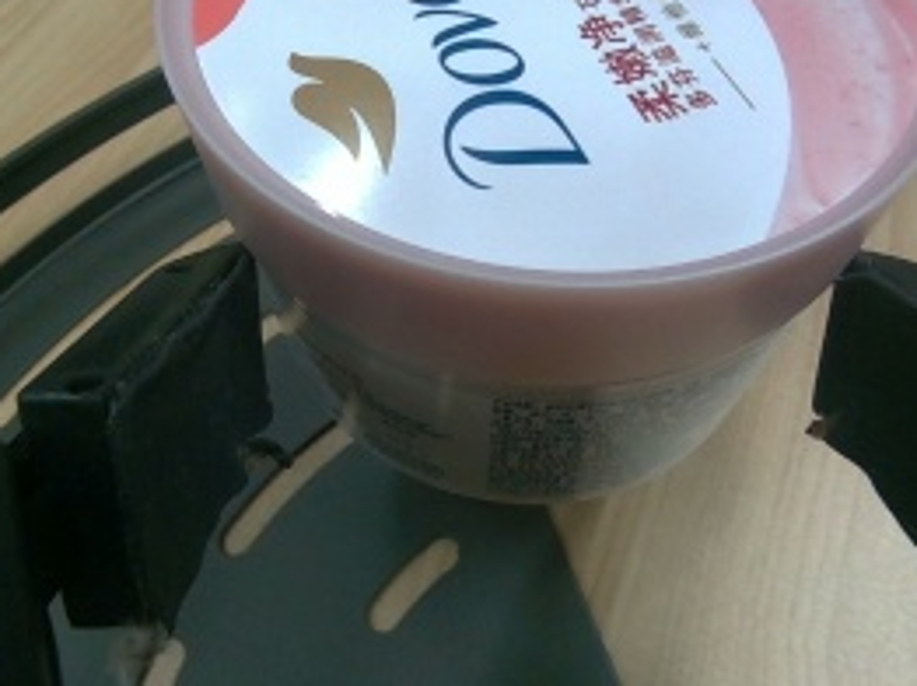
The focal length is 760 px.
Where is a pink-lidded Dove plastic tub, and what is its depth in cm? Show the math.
Location: (561, 68)
Edges: (211, 173), (911, 173)
Apparent size = 911 - 211 = 700 px
Actual size ≈ 6.6 cm
Depth = focal length × actual size / apparent size = 760 × 6.6 / 700 = 7.2 cm
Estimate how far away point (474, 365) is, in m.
0.076
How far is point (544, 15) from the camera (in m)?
0.080
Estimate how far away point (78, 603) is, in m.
0.070
